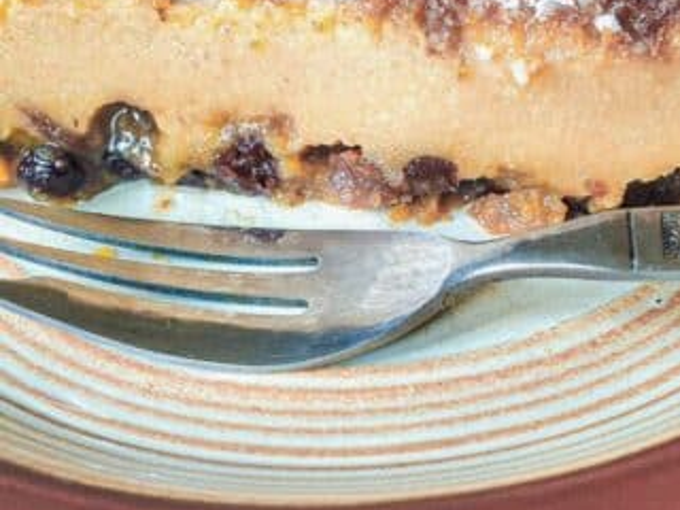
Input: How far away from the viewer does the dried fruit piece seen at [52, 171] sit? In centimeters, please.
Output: 31.5 cm
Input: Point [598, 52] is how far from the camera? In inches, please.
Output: 11.6 in
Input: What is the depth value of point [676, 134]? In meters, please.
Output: 0.307 m
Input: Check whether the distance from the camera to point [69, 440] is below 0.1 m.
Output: no
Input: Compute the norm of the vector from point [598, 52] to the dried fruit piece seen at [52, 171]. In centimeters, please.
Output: 8.4 cm
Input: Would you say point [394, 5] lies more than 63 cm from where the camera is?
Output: no
